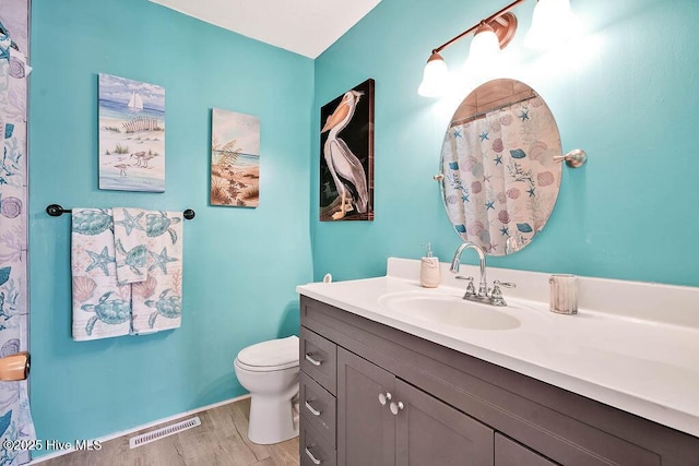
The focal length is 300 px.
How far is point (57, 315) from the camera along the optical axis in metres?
1.49

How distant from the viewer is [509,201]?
1114 mm

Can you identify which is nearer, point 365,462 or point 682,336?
point 682,336

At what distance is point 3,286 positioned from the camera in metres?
0.94

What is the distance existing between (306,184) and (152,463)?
178cm

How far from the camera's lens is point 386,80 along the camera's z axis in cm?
165

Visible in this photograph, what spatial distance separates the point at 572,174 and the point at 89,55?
7.41ft

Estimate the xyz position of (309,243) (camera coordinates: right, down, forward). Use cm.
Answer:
(-30, 8, 226)

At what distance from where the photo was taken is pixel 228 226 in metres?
1.95

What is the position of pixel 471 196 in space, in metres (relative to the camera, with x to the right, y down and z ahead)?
(0.50, -0.15, 1.24)

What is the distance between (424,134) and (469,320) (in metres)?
0.87

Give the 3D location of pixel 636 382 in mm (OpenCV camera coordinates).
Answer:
(444, 231, 466)

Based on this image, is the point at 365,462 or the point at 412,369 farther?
the point at 365,462

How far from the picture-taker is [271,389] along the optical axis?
5.06 ft

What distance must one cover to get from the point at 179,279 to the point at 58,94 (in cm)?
109

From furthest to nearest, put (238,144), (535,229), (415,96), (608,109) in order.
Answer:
(238,144)
(415,96)
(535,229)
(608,109)

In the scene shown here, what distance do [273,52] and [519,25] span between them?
1607 millimetres

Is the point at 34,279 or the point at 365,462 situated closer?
the point at 365,462

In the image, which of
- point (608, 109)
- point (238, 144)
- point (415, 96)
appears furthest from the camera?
point (238, 144)

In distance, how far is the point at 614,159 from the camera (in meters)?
0.88

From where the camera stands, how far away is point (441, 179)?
135 cm

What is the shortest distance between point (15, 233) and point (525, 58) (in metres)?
2.01

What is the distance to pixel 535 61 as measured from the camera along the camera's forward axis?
1.05 metres
